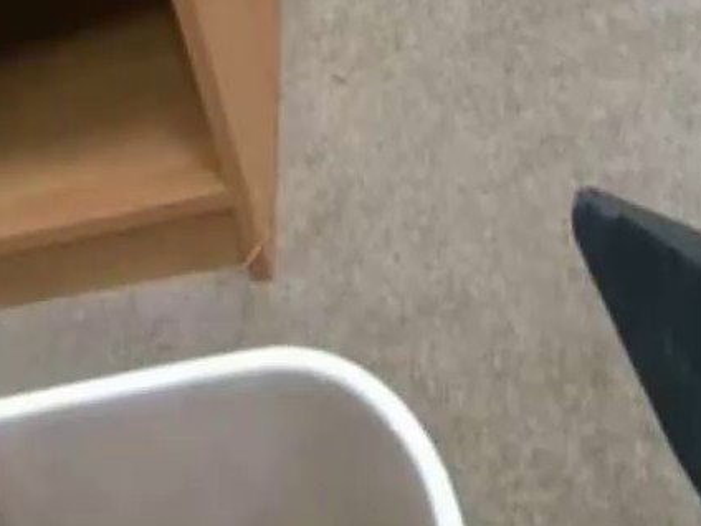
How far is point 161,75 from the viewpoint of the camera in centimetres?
65.1

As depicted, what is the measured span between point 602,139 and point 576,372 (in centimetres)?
16.9

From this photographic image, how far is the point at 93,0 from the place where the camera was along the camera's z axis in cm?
72.5

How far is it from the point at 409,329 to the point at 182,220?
179 mm

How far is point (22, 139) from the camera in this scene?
2.098 feet

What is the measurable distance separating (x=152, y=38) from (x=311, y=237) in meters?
0.20

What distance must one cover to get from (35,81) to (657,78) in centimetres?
52.0

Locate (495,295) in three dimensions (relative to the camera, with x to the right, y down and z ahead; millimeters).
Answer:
(98, 15, 594)

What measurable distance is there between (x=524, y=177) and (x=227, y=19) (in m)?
0.25

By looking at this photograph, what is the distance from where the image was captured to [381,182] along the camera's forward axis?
66.2 cm

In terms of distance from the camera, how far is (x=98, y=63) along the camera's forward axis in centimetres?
67.6

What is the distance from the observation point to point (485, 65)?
71.5 centimetres

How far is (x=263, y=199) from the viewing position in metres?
0.63

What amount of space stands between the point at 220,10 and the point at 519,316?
259 mm

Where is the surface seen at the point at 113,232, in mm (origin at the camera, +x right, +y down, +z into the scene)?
(-186, -18, 612)

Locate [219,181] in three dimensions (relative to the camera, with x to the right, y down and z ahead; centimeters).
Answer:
(-9.7, -4.5, 58.3)

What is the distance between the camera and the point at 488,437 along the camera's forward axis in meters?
0.54

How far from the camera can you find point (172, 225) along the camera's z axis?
24.14 inches
